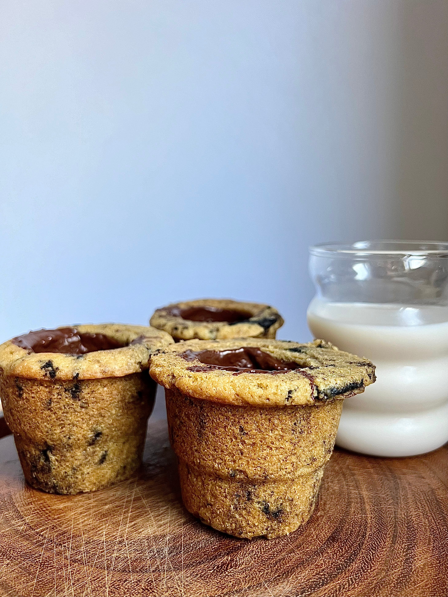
[request] Am I right that the chocolate chip cookie cup at (255, 426) is wider than 1 in? (Y/N)
[reply] Y
[request] Which is larger when measured along its greatest length, the melted chocolate filling at (239, 360) or the golden baked cookie rim at (266, 384)?
[reply] The golden baked cookie rim
[request] What is the depth value of the golden baked cookie rim at (266, 384)?
[reply] 10.6 in
